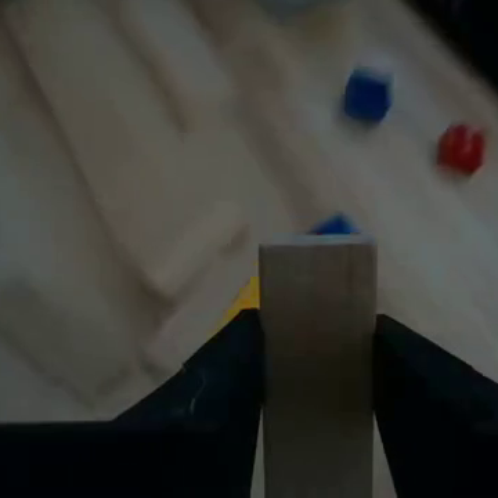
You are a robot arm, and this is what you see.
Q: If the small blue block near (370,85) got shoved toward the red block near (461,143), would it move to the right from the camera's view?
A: Yes.
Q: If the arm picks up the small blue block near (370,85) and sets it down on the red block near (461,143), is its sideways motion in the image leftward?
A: No.
